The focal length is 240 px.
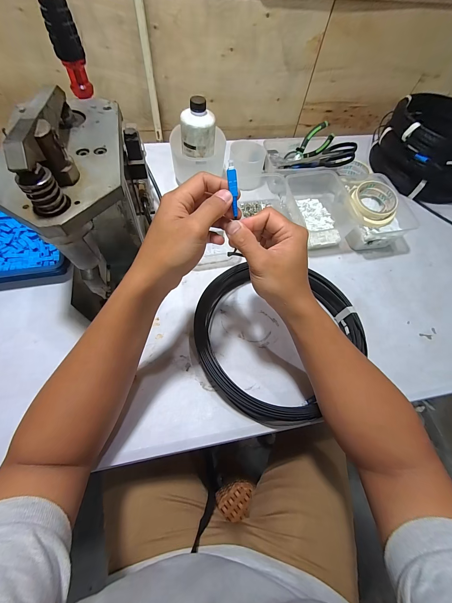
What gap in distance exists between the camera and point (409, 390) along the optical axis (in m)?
0.394

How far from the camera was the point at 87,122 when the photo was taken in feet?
1.075

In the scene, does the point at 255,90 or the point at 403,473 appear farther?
the point at 255,90

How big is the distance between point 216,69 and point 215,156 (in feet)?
1.057

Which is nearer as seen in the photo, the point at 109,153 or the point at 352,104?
the point at 109,153

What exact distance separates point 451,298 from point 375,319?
0.173 m

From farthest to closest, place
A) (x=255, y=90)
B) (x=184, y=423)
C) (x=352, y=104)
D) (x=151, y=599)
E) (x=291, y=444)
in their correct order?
(x=352, y=104) → (x=255, y=90) → (x=291, y=444) → (x=184, y=423) → (x=151, y=599)

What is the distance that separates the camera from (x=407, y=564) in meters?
0.208

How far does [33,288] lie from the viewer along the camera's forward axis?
43.8 cm

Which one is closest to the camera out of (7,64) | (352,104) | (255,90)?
(7,64)

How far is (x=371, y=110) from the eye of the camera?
0.849 m

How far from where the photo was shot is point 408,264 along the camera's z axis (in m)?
0.540

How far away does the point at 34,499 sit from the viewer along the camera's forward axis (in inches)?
7.97

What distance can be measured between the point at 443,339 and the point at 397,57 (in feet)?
2.723

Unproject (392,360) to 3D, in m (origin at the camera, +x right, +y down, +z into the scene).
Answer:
(0.291, 0.105, 0.425)

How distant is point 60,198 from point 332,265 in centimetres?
48.2

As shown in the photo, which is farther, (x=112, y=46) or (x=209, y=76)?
(x=209, y=76)

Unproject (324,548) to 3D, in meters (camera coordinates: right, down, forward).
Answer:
(0.155, 0.392, 0.371)

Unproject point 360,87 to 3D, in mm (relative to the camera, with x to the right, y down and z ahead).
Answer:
(415, -655, 785)

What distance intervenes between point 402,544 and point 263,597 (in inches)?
7.27

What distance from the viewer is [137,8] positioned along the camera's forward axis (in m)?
0.504

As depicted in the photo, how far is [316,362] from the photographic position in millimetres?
297

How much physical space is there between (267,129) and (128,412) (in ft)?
3.031
